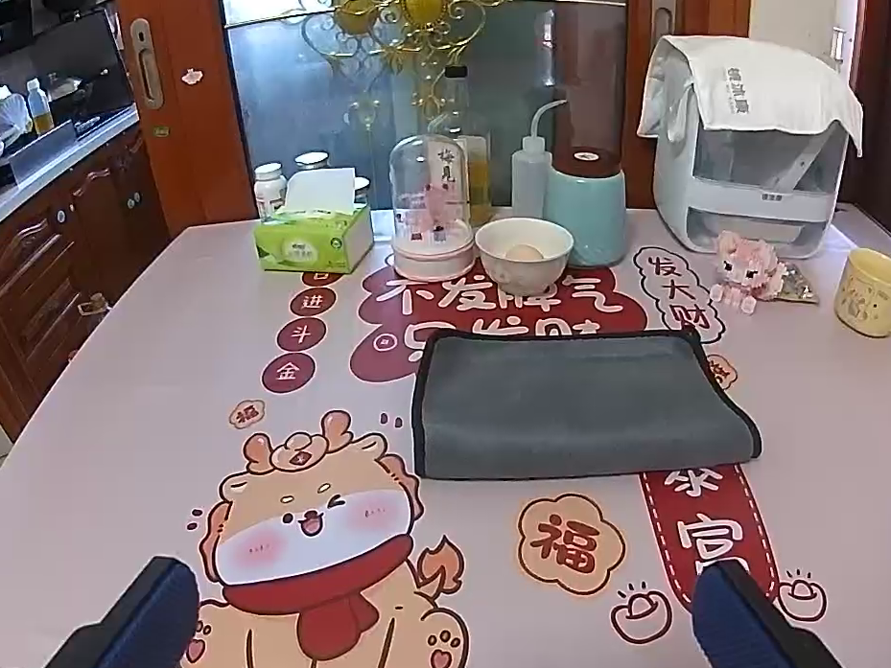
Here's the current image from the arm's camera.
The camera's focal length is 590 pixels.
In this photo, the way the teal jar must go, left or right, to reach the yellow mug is right.
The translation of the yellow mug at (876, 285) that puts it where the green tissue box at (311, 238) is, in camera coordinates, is 26.7 in left, 2.7 in up and 6.5 in forward.
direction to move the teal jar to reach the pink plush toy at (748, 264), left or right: right
